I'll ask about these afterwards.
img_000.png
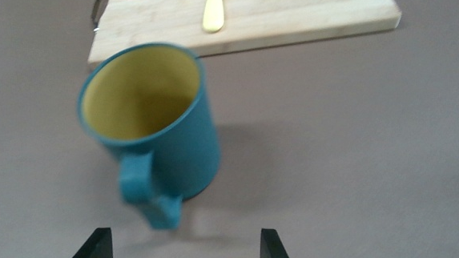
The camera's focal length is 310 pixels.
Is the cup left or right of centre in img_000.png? left
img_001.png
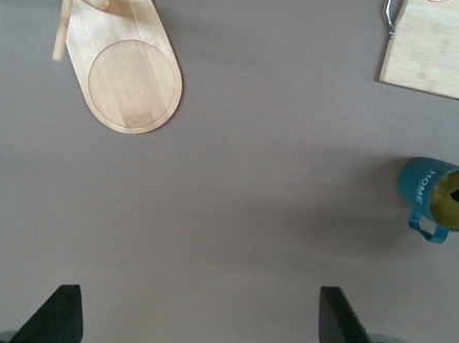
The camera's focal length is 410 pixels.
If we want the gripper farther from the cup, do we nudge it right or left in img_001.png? left
